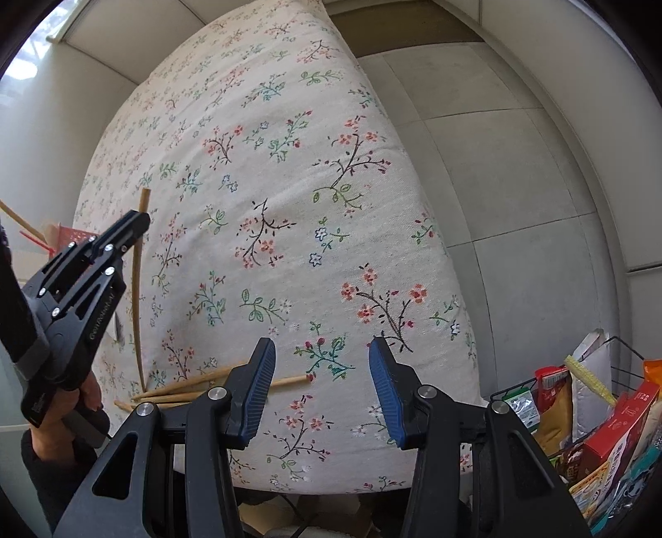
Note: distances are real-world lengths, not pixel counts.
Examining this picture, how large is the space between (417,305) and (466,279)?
1.123 feet

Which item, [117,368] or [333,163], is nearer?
[333,163]

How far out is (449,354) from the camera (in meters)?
0.14

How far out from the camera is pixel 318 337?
170mm

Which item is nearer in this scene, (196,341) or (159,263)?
(196,341)

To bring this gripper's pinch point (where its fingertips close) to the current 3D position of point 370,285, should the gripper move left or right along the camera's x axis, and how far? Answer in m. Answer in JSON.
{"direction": "right", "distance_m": 0.029}

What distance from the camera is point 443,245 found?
160 millimetres

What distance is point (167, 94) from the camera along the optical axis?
11.39 inches

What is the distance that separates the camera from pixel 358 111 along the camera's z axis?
0.17m

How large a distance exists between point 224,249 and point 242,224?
26 mm

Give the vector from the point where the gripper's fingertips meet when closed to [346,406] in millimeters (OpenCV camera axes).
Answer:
(15, 51, 30)

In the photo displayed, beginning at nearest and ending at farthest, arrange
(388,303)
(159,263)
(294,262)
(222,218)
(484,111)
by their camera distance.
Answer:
1. (388,303)
2. (294,262)
3. (222,218)
4. (159,263)
5. (484,111)

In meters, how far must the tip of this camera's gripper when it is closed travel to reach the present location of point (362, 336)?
0.04

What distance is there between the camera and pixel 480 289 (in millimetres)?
409

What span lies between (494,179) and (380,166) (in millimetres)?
417

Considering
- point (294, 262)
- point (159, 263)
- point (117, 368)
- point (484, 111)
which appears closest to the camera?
point (294, 262)

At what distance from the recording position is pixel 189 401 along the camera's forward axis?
0.21 m

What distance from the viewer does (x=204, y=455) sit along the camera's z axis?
1.91 inches

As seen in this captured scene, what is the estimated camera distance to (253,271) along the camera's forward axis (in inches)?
7.47

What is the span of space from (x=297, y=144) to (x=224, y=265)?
0.379 feet

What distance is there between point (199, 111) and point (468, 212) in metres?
0.48

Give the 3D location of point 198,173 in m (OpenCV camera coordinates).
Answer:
(-0.129, -0.110, 0.223)

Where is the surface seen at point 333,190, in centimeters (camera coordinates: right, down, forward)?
(0.7, -6.3, 17.1)

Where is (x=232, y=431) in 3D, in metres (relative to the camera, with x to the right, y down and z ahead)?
(-0.027, 0.045, 0.063)

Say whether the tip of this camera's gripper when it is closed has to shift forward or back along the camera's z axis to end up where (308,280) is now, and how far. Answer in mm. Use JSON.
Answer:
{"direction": "forward", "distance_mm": 46}

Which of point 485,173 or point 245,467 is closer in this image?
point 245,467

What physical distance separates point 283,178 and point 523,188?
50.2 centimetres
